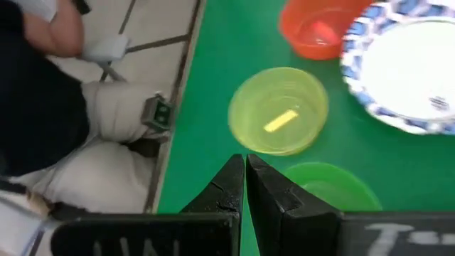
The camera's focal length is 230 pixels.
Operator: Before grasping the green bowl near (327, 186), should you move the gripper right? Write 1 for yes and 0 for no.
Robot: 1
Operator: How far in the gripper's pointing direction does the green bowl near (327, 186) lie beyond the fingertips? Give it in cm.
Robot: About 13.8 centimetres
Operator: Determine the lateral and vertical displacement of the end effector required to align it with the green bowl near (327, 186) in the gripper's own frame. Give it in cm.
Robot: 10.9 centimetres to the right, 10.7 centimetres down
